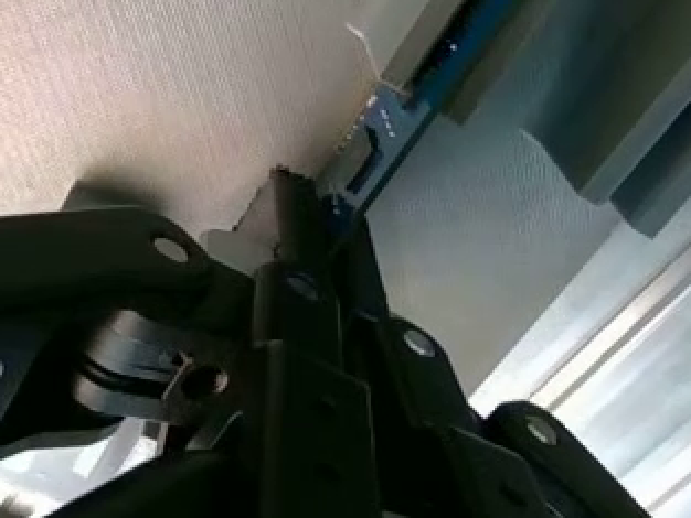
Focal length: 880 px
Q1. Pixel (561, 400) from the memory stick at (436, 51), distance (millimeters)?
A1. 91 millimeters.

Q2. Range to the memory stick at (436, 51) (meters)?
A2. 0.130 meters.

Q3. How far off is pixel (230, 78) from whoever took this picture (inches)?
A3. 5.8 inches.

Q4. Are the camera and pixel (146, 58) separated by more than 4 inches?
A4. Yep.

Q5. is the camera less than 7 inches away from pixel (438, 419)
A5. Yep.

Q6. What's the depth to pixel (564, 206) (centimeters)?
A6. 16.4 centimeters.

